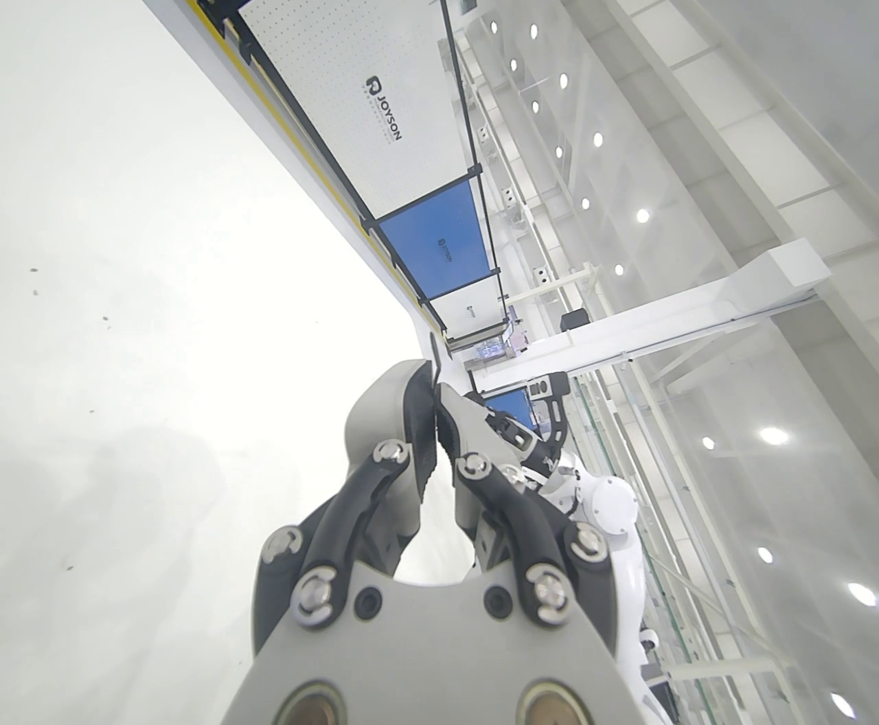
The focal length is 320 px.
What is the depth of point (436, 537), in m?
0.512
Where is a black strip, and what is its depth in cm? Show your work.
Position in the image: (474, 169)
Edge pixels: (379, 224), (481, 167)
Size in pixels = √((481 − 379)² + (224 − 167)²) = 117 px
Real size ≈ 79.0 cm
Depth = focal length × real size ÷ size in pixels = 320 × 79.0 ÷ 117 = 216.1 cm
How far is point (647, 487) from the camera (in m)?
4.722
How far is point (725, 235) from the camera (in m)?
2.862
